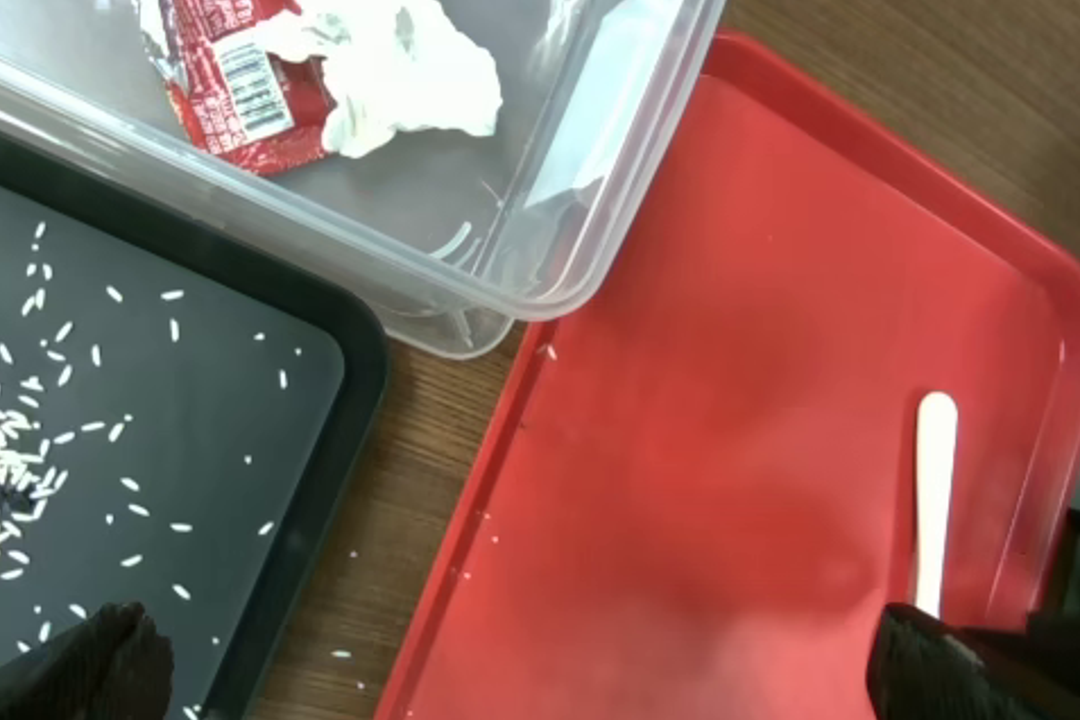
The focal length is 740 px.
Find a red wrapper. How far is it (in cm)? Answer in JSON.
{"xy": [254, 105], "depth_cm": 24.4}
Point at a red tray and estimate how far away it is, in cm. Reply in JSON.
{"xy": [671, 569], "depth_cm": 31.1}
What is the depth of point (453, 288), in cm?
18.0
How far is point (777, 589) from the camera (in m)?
0.329
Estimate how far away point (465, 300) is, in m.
0.186
